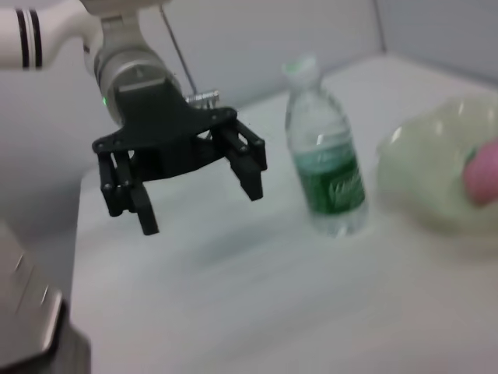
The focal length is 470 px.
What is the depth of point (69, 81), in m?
0.79
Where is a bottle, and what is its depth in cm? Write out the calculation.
Pixel: (326, 164)
Endpoints: (300, 58), (342, 234)
Size in the image = √((342 − 300)² + (234 − 58)²) = 181 px
Physical size ≈ 17.7 cm
Depth = focal length × physical size / size in the image = 470 × 17.7 / 181 = 46.0 cm
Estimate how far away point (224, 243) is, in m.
0.52
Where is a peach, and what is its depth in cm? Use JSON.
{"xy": [484, 172], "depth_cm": 41.4}
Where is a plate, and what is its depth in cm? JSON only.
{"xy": [428, 183], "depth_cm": 48.9}
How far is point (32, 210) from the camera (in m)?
0.86
